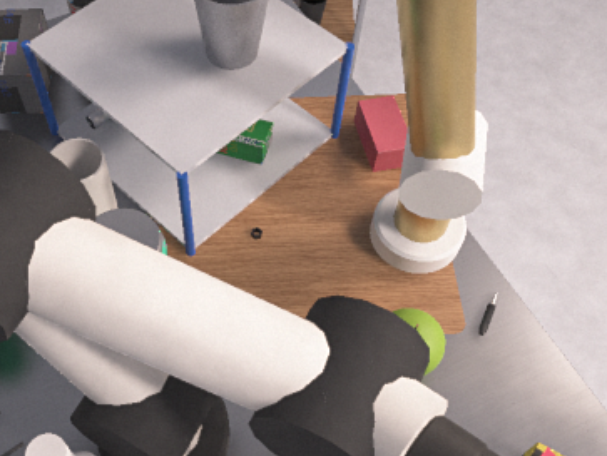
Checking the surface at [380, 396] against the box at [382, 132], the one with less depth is the surface at [380, 396].
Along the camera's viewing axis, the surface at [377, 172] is 949 mm out.
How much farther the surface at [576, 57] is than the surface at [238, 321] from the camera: 1963 mm.
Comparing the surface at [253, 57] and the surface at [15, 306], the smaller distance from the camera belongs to the surface at [15, 306].
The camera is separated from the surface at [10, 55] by 924 mm.
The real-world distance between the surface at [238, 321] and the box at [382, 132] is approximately 488 mm.
